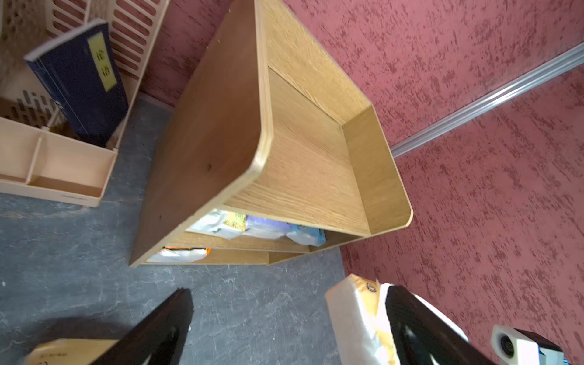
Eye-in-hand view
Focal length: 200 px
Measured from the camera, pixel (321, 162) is 35.0 cm away.
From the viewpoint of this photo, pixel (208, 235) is 32.1 cm away.
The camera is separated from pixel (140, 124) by 48.3 cm.
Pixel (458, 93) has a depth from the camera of 63.9 cm.
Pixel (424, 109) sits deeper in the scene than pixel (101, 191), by 31.4 cm.
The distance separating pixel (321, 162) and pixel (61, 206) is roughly 44.1 cm.
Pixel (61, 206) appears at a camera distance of 34.2 cm.
